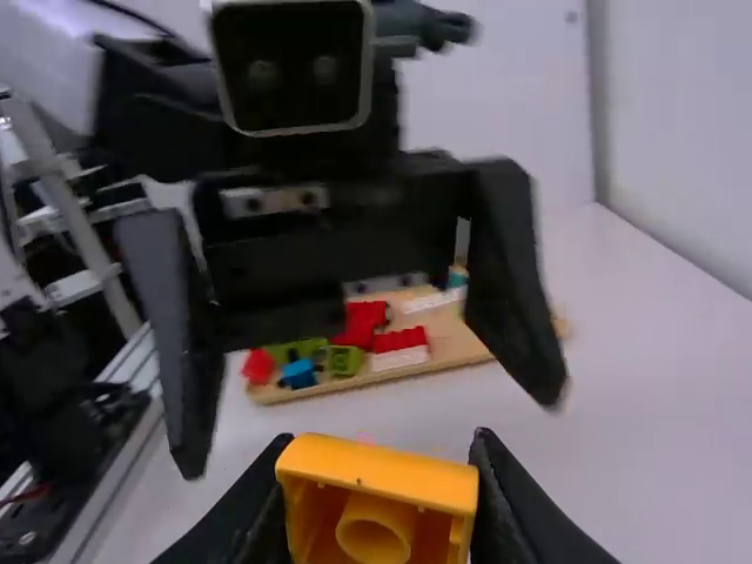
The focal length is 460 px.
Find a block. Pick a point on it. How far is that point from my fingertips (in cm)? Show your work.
Where the fingertips would meet: at (380, 456), depth ≈ 9.5 cm
Block: at (364, 502), depth ≈ 7.5 cm
Forward = object depth − fingertip depth = 7.5 − 9.5 = -2.0 cm
Right of the fingertips ≈ -0.3 cm
Down from the fingertips ≈ 0.0 cm
Total distance = √(forward² + right² + down²) = √((-2.0)² + (-0.3)² + 0.0²) = 2.0 cm
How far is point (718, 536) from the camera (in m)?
0.294
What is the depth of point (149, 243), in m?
0.135
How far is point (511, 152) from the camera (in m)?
0.785
